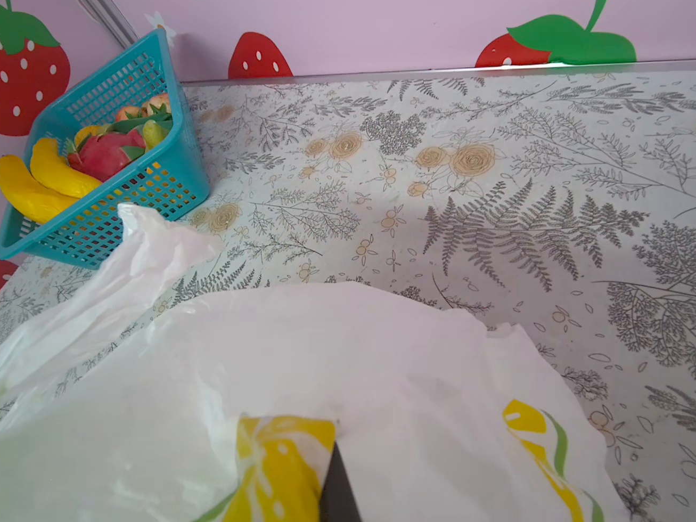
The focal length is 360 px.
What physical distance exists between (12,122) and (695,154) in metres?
0.878

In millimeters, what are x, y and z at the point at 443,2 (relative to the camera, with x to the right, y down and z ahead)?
(104, -268, 404)

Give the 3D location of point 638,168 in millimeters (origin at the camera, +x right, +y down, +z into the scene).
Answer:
(226, -68, 300)

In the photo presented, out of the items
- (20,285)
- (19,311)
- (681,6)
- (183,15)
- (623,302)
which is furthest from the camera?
(183,15)

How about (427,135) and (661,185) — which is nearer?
(661,185)

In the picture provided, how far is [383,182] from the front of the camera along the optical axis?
37.9cm

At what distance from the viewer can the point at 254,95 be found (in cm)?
56.2

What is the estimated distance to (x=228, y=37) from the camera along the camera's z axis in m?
0.578

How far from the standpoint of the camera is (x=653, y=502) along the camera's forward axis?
20.5cm

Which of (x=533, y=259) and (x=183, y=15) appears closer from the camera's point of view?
(x=533, y=259)

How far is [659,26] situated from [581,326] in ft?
0.935

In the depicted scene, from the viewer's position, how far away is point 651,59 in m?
0.368

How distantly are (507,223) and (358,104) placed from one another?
0.810 feet

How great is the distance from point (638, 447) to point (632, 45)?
34.6 cm

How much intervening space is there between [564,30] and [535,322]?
0.965 ft

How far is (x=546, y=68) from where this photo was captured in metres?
0.401

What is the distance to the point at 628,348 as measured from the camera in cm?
24.3

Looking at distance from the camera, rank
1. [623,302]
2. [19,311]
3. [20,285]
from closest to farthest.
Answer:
[623,302] < [19,311] < [20,285]

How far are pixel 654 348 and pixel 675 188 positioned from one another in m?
0.121

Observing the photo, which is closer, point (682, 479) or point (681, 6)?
point (682, 479)

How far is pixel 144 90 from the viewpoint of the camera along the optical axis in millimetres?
604

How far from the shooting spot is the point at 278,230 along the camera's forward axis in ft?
1.293

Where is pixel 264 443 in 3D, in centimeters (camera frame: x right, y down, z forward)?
(-2.1, 4.3, 8.8)
